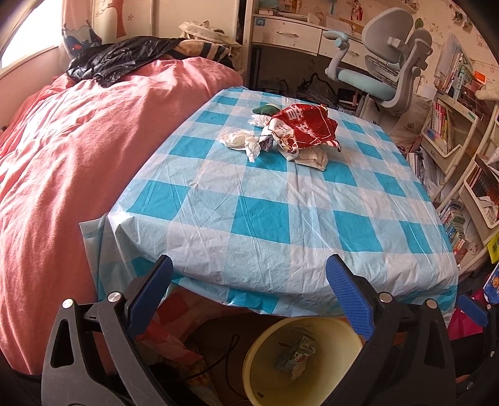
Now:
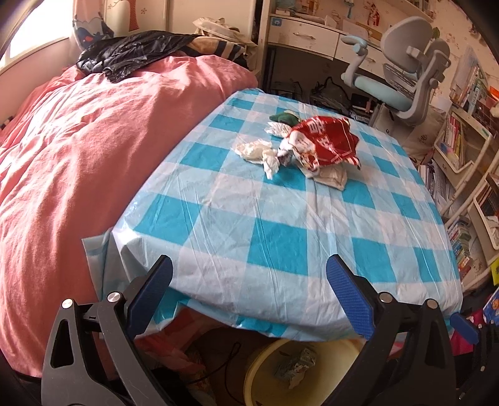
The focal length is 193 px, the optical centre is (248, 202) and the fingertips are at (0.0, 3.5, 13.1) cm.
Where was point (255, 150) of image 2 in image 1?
[238, 137]
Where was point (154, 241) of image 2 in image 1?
[146, 219]
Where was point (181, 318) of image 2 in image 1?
[175, 302]
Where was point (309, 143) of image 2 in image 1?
[288, 128]
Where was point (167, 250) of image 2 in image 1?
[157, 225]
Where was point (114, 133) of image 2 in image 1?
[108, 130]
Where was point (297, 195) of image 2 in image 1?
[278, 176]
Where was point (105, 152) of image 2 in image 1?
[100, 146]
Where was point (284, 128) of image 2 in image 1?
[266, 119]
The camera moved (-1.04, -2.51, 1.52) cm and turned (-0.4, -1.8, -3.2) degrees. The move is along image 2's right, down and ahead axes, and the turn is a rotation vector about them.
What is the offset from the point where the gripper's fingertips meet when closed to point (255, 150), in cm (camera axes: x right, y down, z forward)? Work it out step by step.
Same point in image 1: (238, 137)
Lens distortion: too large to triangulate
Depth by eye ≈ 25.1 cm
Right of the camera ≈ 1.0 cm
Down from the camera ≈ -7.0 cm
Offset = (right, down, depth) − fingertips = (1.0, -7.0, 25.1) − (0.0, 3.5, 13.1) = (1.0, -10.5, 12.0) cm
Between the fingers? no
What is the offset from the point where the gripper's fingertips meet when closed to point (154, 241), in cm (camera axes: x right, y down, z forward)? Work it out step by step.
Same point in image 1: (146, 219)
Lens distortion: too large to triangulate
Depth by eye ≈ 15.4 cm
Right of the camera ≈ -8.4 cm
Down from the camera ≈ 3.5 cm
Offset = (right, down, depth) − fingertips = (-8.4, 3.5, 15.4) − (0.0, 3.5, 13.1) = (-8.4, 0.0, 2.3) cm
Between the fingers? no
